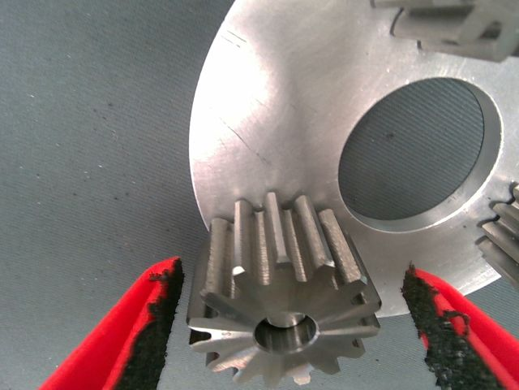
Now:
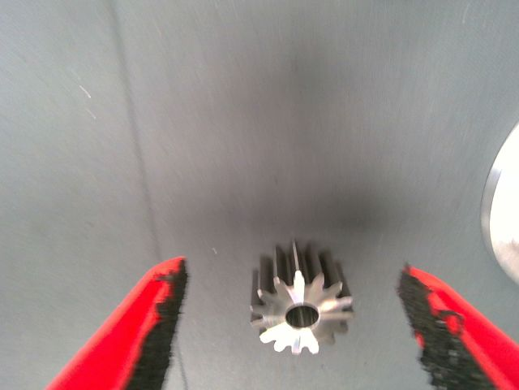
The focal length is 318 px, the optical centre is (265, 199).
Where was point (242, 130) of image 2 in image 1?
out of view
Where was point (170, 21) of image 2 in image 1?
out of view
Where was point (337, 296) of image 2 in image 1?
moved
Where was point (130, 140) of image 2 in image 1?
out of view
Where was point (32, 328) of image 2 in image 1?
out of view
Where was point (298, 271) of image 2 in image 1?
moved
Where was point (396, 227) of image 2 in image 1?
[106, 268]
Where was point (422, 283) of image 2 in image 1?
on the gripper
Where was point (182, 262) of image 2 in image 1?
on the gripper
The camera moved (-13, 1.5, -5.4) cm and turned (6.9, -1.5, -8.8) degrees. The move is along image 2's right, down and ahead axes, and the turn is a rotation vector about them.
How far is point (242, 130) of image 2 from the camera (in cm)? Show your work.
Same point in image 1: out of view, so can't triangulate
Estimated depth ≈ 14.8 cm
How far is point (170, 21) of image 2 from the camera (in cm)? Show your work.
Same point in image 1: out of view, so can't triangulate
Estimated depth ≈ 13.1 cm
